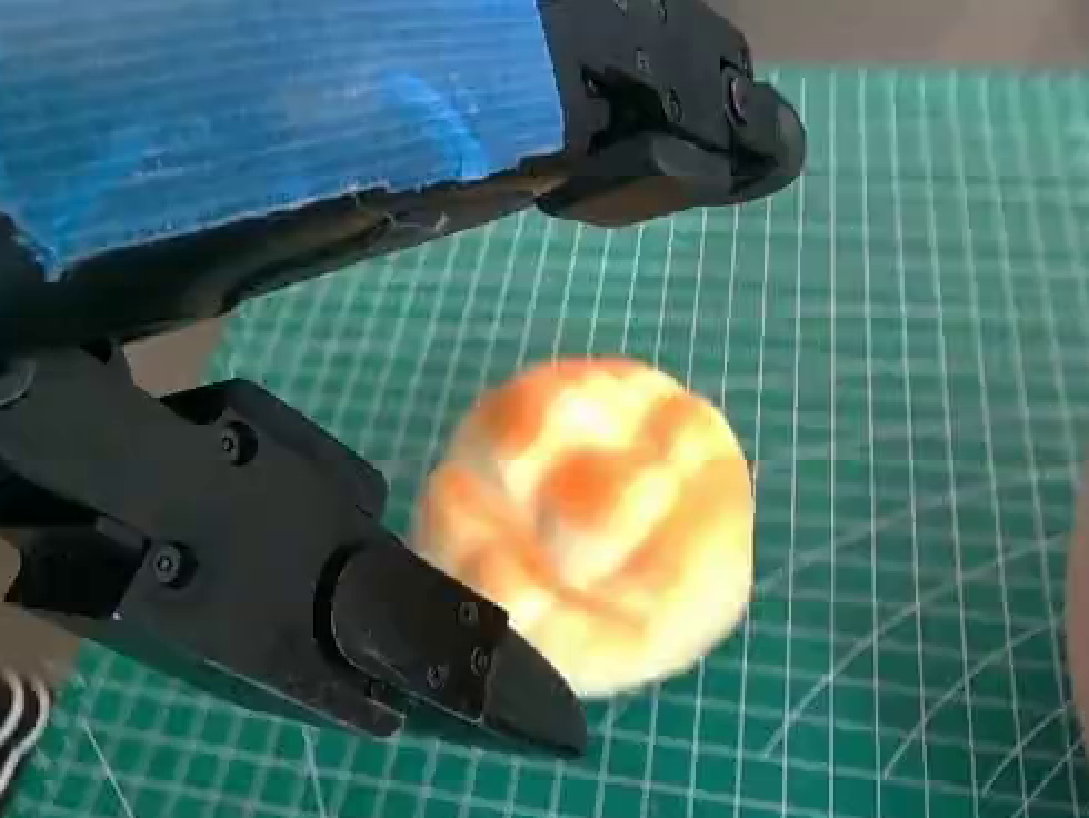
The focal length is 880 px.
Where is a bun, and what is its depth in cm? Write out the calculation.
Position in the image: (587, 514)
Opposite edges: (478, 402), (734, 627)
Size in pixels = sqrt((734 - 478)^2 + (627 - 402)^2) = 341 px
Actual size: about 7.5 cm
Distance = focal length * actual size / size in pixels = 880 * 7.5 / 341 = 19.4 cm
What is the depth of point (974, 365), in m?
0.237
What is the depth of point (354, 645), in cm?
9.0
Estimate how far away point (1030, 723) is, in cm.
18.8
